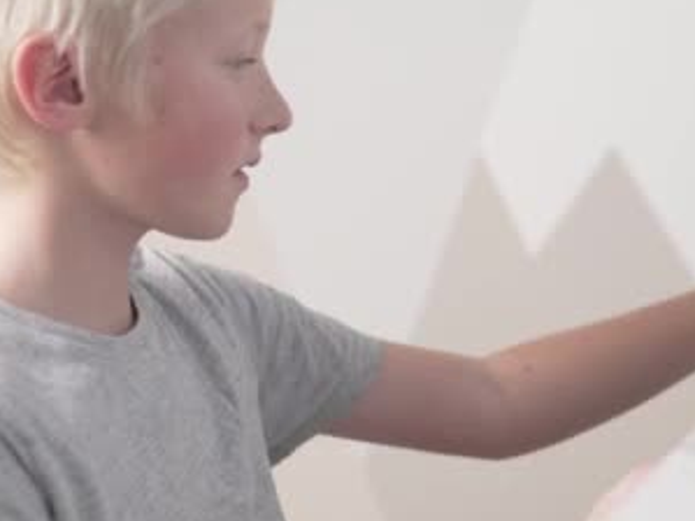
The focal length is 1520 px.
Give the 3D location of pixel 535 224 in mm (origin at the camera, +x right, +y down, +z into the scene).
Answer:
(208, -40, 1676)

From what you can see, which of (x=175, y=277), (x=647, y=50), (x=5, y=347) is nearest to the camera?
(x=5, y=347)

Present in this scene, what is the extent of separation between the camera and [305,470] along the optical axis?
1.86 meters

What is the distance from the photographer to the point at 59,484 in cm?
85

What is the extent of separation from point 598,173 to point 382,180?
263 mm

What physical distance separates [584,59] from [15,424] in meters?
0.95

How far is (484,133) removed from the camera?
169 cm

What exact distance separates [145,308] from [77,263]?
0.07m

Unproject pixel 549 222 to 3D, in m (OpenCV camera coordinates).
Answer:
(0.22, -0.04, 1.67)

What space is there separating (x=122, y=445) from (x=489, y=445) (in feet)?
1.16

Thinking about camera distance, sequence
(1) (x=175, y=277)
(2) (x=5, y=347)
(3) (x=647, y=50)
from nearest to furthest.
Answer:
(2) (x=5, y=347), (1) (x=175, y=277), (3) (x=647, y=50)

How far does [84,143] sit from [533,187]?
815mm

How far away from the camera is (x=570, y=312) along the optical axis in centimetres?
166

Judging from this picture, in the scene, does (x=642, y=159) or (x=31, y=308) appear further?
(x=642, y=159)

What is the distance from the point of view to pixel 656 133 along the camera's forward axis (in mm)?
1588

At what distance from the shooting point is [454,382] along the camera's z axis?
1.16m

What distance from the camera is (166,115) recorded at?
933 mm

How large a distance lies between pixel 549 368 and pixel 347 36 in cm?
71

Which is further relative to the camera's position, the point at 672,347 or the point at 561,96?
the point at 561,96

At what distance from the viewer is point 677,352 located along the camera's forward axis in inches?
43.7

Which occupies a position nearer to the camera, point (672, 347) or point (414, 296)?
point (672, 347)

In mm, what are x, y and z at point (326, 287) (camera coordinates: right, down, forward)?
(-25, 32, 1807)

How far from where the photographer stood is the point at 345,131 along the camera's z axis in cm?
177
